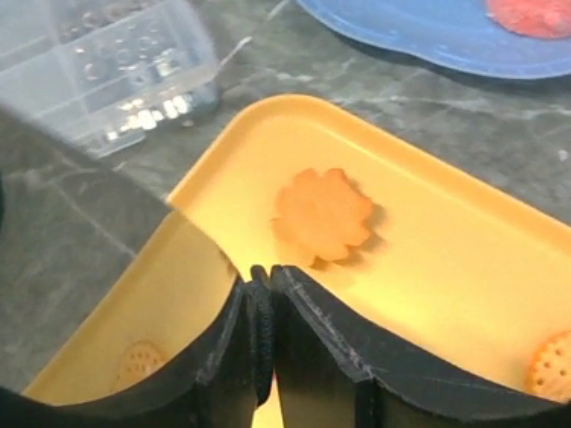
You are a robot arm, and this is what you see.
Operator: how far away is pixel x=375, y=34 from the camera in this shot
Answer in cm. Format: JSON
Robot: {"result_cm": 33.8}
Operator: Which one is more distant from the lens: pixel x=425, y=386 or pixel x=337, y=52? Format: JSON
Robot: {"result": "pixel x=337, y=52"}
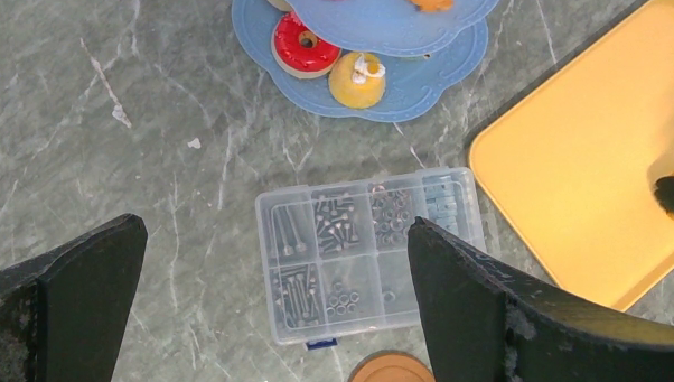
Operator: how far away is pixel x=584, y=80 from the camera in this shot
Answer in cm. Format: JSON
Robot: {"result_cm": 52.4}
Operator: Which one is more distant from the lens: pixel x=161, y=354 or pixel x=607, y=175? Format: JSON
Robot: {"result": "pixel x=607, y=175"}
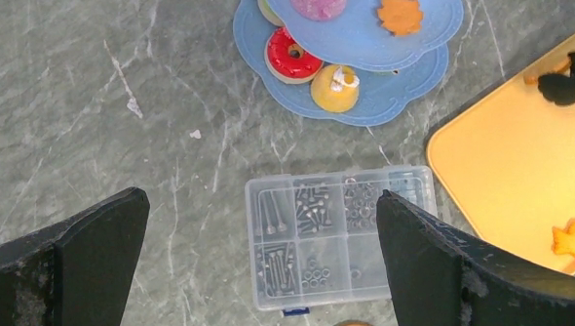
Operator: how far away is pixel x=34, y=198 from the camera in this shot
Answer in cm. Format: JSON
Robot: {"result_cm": 46.1}
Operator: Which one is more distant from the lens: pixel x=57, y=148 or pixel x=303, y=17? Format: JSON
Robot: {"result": "pixel x=57, y=148"}
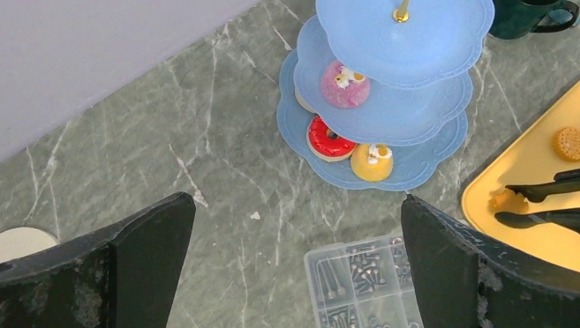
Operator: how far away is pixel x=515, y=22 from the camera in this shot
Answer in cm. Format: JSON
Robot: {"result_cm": 50.4}
